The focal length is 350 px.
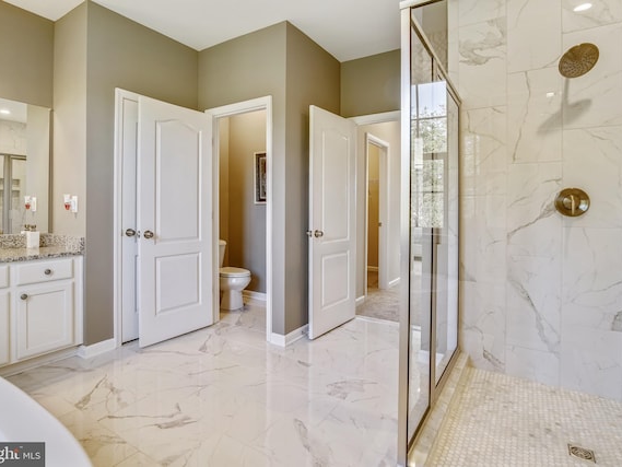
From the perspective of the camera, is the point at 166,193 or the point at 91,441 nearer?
the point at 91,441

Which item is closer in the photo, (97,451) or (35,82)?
(97,451)

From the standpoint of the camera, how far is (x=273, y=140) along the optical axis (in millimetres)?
2981

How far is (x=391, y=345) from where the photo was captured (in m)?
2.96

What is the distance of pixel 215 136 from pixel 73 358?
85.6 inches

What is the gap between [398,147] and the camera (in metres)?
5.02

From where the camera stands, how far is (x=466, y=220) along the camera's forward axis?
7.97ft

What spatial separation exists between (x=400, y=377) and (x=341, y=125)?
250 cm

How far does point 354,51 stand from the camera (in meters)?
3.41

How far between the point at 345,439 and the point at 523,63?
245 centimetres

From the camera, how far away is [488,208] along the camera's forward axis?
7.73 feet

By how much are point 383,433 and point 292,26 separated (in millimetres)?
3014

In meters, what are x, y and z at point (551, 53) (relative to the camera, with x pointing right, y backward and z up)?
(1.48, -2.13, 1.11)

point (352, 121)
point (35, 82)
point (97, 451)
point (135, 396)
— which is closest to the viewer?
point (97, 451)

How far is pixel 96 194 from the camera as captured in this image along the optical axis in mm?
2673

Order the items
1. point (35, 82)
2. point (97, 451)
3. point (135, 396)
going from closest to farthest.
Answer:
point (97, 451) → point (135, 396) → point (35, 82)

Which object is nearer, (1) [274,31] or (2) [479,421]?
(2) [479,421]

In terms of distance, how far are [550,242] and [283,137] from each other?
6.77 ft

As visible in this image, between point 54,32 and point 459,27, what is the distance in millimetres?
3128

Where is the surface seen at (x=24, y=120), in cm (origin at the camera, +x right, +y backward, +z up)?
(-228, -286, 89)

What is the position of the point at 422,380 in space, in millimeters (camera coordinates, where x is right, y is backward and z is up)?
(542, -1702, -712)

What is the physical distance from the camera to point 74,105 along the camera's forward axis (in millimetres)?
2713

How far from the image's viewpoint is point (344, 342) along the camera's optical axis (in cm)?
301
